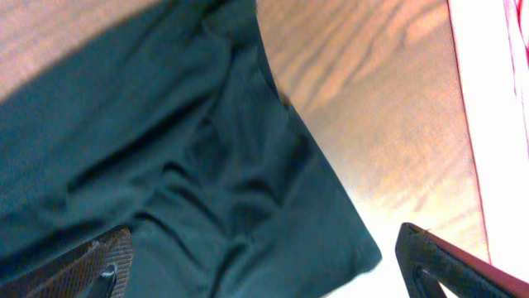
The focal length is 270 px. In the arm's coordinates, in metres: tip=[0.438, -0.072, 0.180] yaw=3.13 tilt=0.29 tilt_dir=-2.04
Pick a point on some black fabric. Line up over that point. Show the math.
Black fabric: pixel (154, 143)
Going straight down, the gripper lands at: (239, 151)
Error right in the picture ≈ -0.083 m
Error up in the picture ≈ 0.009 m
Picture right, in the arm's axes = (cos(yaw), sin(yaw)) = (cos(3.13), sin(3.13)) = (-1.000, 0.012)
Picture up, in the arm's axes = (-sin(yaw), cos(yaw)) = (-0.012, -1.000)
Move = error right × picture right + error up × picture up = -0.083 × (-1.000, 0.012) + 0.009 × (-0.012, -1.000) = (0.083, -0.010) m
New position = tip + move = (0.438, -0.072) + (0.083, -0.010) = (0.521, -0.082) m
Length of the move = √(0.083² + (-0.010)²) = 0.084 m
Lined up already (within 0.02 m)? 0.084 ≥ 0.02, so no
